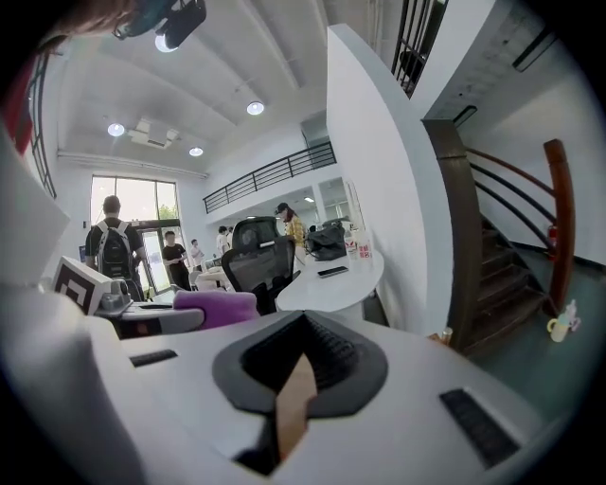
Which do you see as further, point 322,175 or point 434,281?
point 322,175

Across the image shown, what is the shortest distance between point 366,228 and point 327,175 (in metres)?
2.967

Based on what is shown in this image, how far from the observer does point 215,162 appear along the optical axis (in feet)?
16.378

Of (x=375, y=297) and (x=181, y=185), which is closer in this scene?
(x=375, y=297)

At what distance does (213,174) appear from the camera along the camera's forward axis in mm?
5092

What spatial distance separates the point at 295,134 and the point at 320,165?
1435mm

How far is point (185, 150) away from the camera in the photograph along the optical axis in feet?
13.839

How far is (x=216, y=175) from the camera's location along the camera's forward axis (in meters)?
5.058

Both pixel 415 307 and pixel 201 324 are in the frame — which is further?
pixel 415 307

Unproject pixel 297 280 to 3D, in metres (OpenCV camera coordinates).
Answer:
(-0.033, 0.207, 0.750)

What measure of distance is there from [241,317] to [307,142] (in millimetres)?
5278

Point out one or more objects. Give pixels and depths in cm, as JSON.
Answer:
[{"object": "cloth", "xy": [215, 308], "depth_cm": 16.6}]

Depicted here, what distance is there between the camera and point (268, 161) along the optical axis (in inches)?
174.98

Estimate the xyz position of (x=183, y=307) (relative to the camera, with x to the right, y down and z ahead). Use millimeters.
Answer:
(-158, 85, 145)

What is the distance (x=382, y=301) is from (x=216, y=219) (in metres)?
5.989

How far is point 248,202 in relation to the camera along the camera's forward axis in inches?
185.77

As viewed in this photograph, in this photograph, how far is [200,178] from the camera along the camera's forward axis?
5.145 m

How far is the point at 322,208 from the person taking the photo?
4034 millimetres
